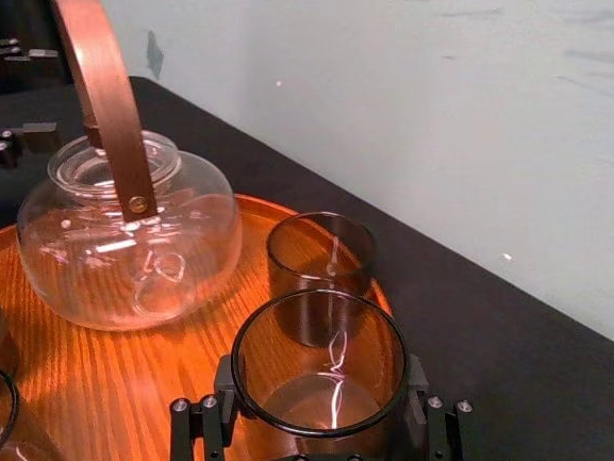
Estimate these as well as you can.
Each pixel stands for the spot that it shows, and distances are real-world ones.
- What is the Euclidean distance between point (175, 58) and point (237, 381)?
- Measured in 3D, the distance from point (175, 58) to point (237, 381) is 0.632 m.
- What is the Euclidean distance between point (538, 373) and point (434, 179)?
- Measured in 3D, the distance from point (538, 373) to point (434, 179) is 0.171 m.
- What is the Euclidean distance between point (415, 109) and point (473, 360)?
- Measured in 3D, the distance from point (415, 109) to point (473, 360) is 0.203 m.
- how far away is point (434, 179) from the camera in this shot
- The camera's distance to point (434, 179) comes out to 0.359 m.
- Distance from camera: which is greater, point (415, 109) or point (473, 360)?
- Of point (415, 109) and point (473, 360), the more remote from the camera is point (415, 109).
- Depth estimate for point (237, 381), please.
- Point (237, 381) has a depth from the camera of 0.159 m.
